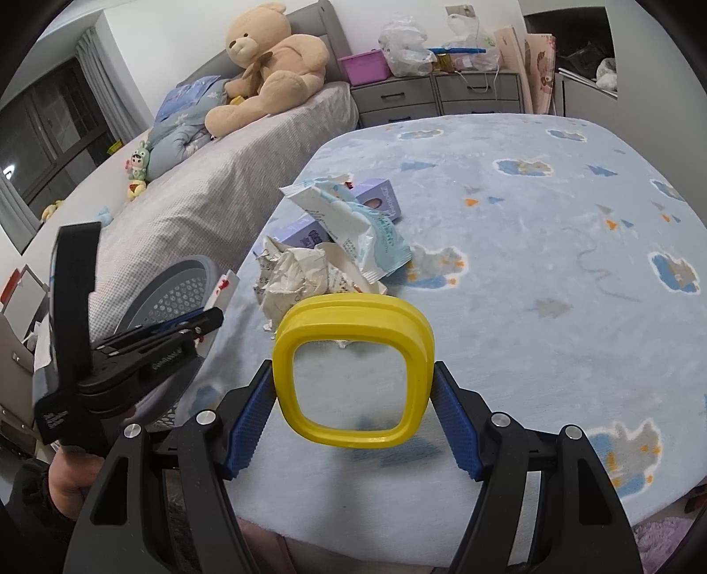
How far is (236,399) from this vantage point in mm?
82

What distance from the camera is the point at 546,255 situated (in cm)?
19.5

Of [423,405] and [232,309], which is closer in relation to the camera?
[423,405]

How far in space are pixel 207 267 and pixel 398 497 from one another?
323 millimetres

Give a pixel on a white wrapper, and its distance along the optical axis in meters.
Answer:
(354, 230), 0.201 meters

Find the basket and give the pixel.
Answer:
(177,287)

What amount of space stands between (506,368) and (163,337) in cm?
22.4

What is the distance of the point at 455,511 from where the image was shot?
0.109m

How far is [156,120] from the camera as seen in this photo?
3.872 feet

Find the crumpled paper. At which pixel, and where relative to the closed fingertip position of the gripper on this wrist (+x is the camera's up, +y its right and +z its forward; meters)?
[296,278], offset (0.048, -0.041, 0.058)

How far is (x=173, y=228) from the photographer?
1.534 feet

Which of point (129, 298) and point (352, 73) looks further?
point (352, 73)

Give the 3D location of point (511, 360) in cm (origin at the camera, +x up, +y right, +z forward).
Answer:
(-4.3, 10.4, 15.6)

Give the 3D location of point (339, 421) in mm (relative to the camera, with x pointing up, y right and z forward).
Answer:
(-84, -10, 167)

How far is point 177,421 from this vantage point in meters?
0.201

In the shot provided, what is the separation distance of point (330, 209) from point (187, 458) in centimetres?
18.3

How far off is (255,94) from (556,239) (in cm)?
160.8

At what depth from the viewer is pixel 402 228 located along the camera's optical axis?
27.3 centimetres

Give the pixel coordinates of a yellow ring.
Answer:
[352,367]

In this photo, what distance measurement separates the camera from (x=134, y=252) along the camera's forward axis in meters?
0.403

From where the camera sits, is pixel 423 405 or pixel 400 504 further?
pixel 400 504
